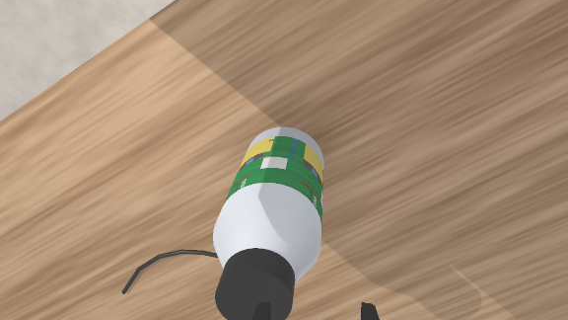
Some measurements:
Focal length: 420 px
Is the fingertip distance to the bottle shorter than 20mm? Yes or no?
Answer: no
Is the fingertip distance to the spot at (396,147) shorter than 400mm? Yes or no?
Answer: yes
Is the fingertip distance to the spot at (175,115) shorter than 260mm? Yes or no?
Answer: yes
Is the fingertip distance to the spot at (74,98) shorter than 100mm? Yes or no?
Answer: no
